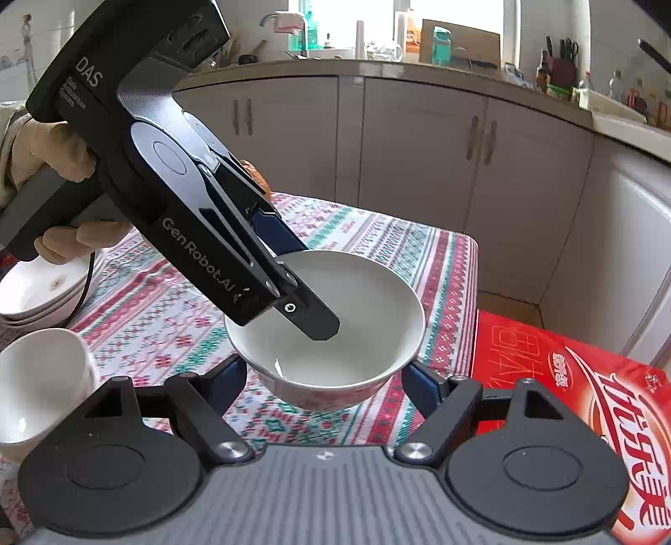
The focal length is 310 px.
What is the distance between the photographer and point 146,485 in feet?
0.13

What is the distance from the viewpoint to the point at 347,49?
113.1 cm

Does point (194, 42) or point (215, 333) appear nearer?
point (194, 42)

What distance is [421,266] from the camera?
14.53 inches

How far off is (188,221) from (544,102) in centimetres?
97.9

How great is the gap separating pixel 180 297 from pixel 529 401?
320mm

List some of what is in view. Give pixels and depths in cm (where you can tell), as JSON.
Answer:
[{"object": "patterned tablecloth", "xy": [167, 305], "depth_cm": 29.9}, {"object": "white bowl", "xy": [370, 335], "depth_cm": 18.5}, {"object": "red carton", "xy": [565, 398]}]

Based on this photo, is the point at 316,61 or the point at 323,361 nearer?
the point at 323,361

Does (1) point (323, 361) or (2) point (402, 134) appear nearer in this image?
(1) point (323, 361)

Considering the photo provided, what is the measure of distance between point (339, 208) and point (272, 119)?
0.70 metres

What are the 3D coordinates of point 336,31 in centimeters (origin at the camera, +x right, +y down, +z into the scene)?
(5.8, -124.1, 113.8)

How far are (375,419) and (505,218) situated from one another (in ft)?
3.03

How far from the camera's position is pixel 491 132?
0.75 metres

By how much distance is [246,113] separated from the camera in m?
1.00

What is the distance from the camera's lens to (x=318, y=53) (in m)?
1.17

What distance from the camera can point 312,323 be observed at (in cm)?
14.8

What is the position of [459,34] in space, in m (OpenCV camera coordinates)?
(0.557, -1.051, 0.885)

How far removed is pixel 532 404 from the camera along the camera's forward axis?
2.92 inches
